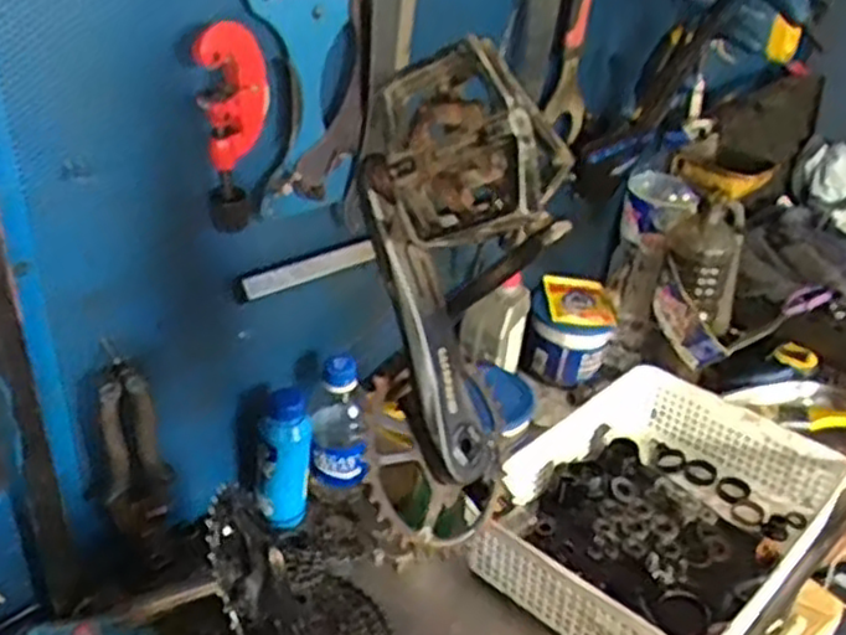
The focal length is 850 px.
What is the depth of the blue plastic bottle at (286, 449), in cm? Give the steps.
Edges: (287, 387), (279, 529)
Physical size ≈ 13.6 cm
Size in the image = sqrt((287 - 279)^2 + (529 - 387)^2) = 142 px
Depth = focal length * physical size / size in the image = 850 * 13.6 / 142 = 81.4 cm
